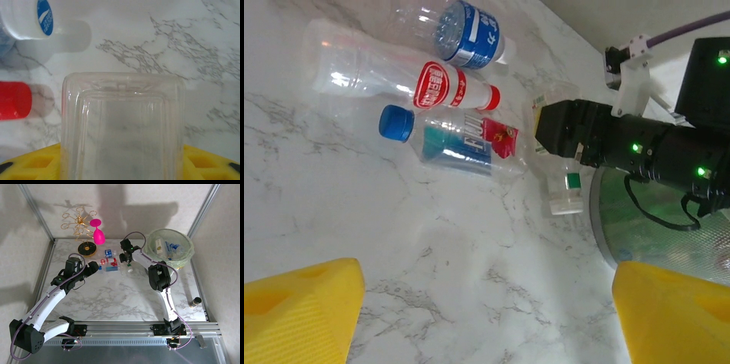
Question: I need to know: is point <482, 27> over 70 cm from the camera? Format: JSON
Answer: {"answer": false}

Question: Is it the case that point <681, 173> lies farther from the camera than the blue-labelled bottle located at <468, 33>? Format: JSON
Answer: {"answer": false}

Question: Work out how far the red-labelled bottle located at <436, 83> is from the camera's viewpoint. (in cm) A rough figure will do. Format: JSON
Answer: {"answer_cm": 28}

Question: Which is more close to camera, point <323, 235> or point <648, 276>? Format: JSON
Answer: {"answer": "point <648, 276>"}

